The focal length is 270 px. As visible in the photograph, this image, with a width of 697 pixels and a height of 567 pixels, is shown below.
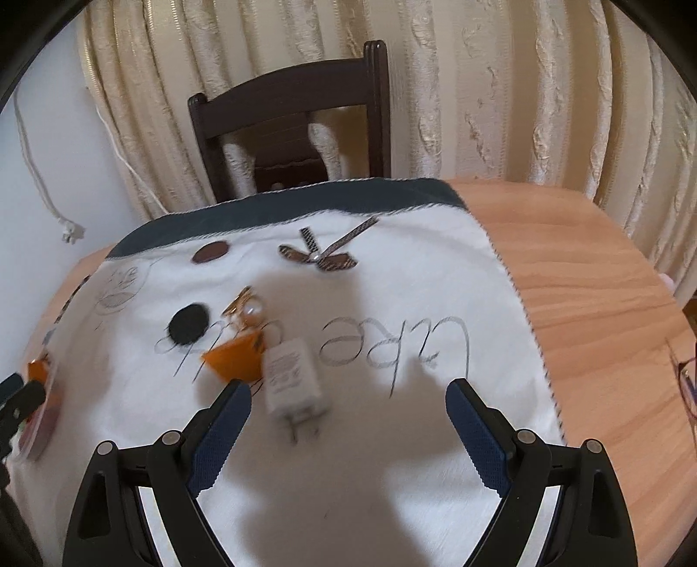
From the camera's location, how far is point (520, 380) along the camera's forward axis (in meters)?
0.133

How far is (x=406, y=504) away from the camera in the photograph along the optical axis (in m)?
0.101

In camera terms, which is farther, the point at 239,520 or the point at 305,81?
the point at 305,81

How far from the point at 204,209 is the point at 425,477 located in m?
0.445

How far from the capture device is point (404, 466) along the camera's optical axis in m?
0.115

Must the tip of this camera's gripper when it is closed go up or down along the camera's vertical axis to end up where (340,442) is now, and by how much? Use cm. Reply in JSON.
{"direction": "down", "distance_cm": 3.4}

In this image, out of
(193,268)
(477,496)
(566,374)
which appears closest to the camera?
(477,496)

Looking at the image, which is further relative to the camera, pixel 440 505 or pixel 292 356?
pixel 292 356

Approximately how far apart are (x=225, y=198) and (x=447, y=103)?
51.3 cm

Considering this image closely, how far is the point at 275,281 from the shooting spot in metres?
0.223

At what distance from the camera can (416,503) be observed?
100mm

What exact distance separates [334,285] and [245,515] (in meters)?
0.171

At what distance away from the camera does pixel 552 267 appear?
197 mm

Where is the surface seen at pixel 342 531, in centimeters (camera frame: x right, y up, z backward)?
(-0.3, -10.6, -9.5)

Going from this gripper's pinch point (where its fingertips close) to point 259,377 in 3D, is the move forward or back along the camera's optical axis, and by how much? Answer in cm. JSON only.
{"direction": "forward", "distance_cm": 3.1}

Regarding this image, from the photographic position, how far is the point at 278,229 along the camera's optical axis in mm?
281

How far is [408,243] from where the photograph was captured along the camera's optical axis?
0.750 feet

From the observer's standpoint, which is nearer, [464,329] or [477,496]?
[477,496]

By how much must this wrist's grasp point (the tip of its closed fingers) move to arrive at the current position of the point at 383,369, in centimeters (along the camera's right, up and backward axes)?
(1.9, 0.0, -2.6)

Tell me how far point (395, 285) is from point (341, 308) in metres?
0.044

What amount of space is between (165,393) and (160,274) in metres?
0.177

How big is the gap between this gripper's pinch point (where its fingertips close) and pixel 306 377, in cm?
2.4

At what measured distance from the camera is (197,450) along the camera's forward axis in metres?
0.061

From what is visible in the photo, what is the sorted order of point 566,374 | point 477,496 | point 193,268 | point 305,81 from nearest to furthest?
point 477,496 → point 566,374 → point 193,268 → point 305,81

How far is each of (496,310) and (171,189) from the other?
767 millimetres

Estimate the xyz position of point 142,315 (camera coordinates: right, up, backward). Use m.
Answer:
(-0.220, -0.008, -0.223)

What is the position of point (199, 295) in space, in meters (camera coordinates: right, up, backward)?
(-0.142, 0.011, -0.226)
